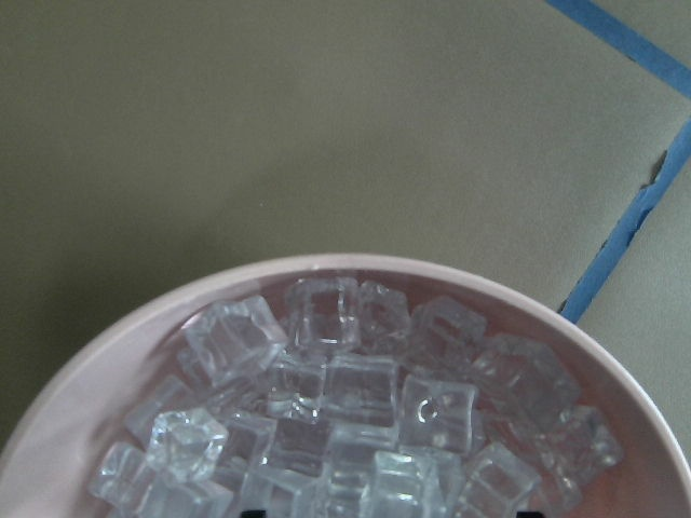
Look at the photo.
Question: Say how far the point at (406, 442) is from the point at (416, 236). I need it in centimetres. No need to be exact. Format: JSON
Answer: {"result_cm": 9}

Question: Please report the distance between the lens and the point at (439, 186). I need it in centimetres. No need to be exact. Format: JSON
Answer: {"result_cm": 22}

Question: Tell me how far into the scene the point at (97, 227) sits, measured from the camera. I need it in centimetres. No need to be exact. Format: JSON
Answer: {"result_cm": 22}

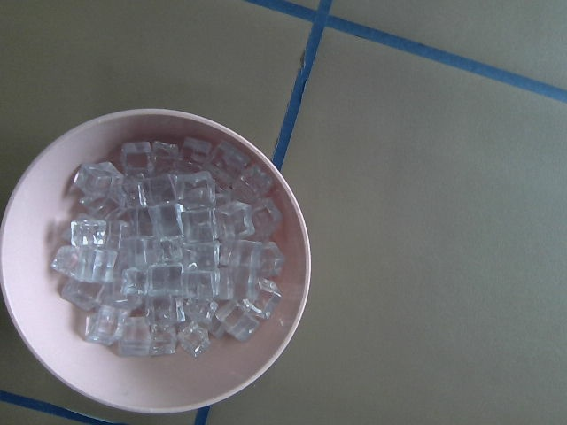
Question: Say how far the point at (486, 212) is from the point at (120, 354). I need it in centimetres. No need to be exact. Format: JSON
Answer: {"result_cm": 33}

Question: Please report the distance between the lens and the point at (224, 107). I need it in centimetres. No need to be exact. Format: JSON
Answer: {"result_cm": 35}

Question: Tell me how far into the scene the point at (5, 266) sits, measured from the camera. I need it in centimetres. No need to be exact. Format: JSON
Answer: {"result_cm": 26}

